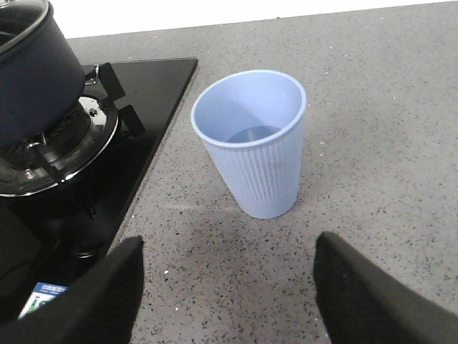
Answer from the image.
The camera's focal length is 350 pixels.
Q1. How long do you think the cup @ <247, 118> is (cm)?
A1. Approx. 11.0 cm.

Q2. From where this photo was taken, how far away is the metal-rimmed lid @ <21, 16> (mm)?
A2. Approx. 372 mm.

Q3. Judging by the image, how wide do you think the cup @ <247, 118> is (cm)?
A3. Approx. 7.3 cm.

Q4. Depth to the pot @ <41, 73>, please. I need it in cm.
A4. Approx. 32.9 cm.

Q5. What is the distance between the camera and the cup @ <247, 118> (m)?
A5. Approx. 0.290 m.

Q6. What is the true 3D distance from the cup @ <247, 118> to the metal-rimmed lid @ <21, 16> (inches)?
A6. Approx. 10.8 in.

